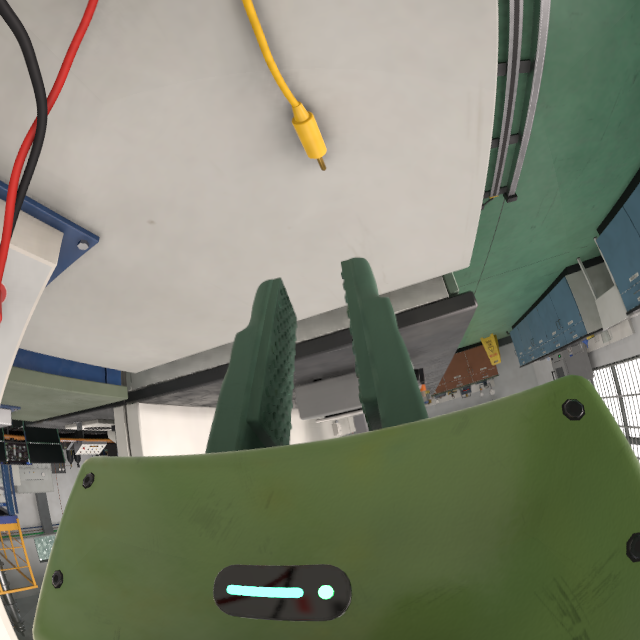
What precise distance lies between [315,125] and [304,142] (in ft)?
0.043

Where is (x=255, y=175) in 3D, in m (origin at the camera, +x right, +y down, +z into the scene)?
(-0.044, -0.098, 0.200)

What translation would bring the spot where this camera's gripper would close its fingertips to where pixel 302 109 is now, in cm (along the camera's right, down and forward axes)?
(-0.8, -9.4, 0.4)

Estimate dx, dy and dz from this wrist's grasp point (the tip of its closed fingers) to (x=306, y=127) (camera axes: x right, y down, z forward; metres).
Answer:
(-0.006, -0.087, 0.012)

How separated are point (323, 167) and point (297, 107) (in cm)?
5.3

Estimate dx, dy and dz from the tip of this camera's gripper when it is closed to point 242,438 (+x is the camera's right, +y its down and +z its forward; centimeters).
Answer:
(-1.7, 4.8, -7.6)

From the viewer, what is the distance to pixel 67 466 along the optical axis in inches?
267.39

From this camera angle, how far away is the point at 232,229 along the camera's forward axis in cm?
25.0

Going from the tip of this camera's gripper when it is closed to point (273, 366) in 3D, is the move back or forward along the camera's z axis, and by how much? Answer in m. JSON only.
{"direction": "back", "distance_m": 0.051}

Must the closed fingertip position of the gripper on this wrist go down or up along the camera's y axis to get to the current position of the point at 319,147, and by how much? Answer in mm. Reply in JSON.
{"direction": "up", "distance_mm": 83}

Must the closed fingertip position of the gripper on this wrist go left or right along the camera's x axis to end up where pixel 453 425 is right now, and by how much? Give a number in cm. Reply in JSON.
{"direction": "right", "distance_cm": 2.2}

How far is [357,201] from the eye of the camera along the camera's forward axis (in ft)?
0.818

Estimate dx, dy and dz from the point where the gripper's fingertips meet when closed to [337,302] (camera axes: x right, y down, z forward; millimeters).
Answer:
(26, -4, 306)

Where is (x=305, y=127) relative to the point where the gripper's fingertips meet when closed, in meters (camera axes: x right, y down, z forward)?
(-0.007, -0.087, 0.012)

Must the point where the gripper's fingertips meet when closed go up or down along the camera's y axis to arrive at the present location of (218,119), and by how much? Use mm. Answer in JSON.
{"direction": "up", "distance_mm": 93}

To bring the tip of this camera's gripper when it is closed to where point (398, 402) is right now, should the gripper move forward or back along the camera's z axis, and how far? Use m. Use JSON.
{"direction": "back", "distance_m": 0.080}

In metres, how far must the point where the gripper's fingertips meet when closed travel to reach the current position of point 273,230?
0.138

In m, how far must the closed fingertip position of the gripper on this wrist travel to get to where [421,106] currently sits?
0.133

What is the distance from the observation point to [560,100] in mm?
881
